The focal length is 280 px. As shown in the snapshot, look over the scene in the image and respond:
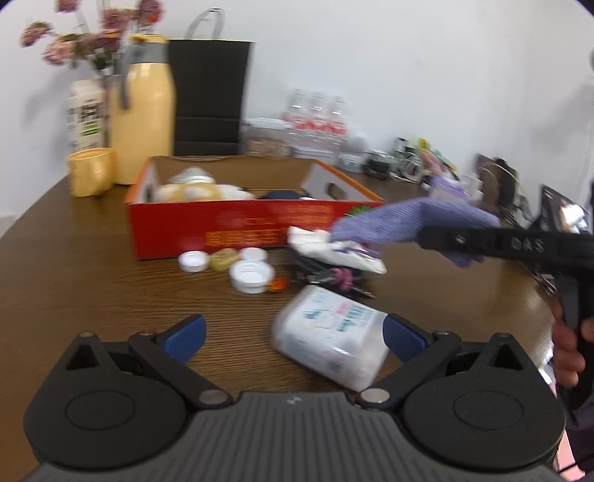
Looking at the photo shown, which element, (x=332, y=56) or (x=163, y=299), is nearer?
(x=163, y=299)

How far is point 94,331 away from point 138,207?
131 mm

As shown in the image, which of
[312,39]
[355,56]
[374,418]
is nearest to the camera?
[374,418]

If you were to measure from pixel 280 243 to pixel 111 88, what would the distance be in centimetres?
54.4

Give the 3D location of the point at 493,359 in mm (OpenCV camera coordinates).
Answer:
(66, 37, 70)

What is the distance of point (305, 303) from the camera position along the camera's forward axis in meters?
0.21

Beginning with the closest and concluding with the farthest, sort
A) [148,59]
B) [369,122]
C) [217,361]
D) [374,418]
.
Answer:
[374,418] → [217,361] → [148,59] → [369,122]

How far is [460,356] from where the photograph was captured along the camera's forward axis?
7.8 centimetres

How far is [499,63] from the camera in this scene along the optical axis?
0.80 m

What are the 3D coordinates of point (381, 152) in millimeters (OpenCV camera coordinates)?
(281, -311, 845)

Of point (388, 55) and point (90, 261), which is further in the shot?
point (388, 55)

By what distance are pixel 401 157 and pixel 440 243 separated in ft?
2.58

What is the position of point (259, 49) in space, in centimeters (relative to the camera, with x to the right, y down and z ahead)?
(-9.9, -54.8, 62.0)

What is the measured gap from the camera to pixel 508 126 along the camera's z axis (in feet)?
3.29

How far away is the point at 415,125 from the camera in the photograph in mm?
882

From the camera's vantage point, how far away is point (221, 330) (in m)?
0.23

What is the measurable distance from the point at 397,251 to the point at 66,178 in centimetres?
72.6

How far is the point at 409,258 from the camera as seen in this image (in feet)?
1.29

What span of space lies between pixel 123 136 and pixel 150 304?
1.255 ft

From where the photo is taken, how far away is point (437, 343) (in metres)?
0.09

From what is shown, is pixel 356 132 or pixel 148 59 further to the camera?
pixel 356 132

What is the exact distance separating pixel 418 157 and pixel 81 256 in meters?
1.00

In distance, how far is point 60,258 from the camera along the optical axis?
25.5 cm
